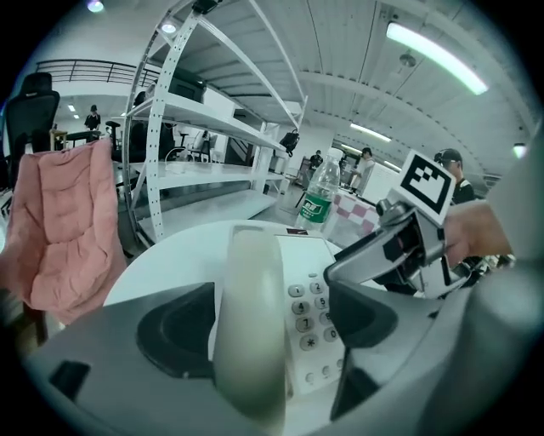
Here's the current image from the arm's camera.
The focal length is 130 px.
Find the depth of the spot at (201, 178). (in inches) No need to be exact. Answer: Approximately 27 in
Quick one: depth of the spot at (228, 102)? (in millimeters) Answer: Approximately 2966 mm
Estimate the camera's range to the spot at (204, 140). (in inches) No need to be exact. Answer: Approximately 76 in
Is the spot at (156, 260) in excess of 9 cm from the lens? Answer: Yes
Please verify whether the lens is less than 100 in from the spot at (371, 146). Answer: No
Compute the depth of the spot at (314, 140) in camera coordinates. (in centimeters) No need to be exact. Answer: Approximately 472 cm
